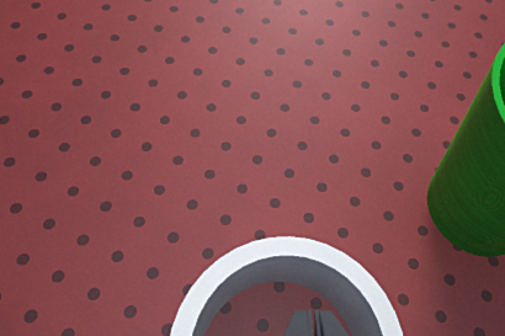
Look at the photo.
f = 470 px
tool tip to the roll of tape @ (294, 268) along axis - 63 mm.
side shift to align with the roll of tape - 6 mm left.
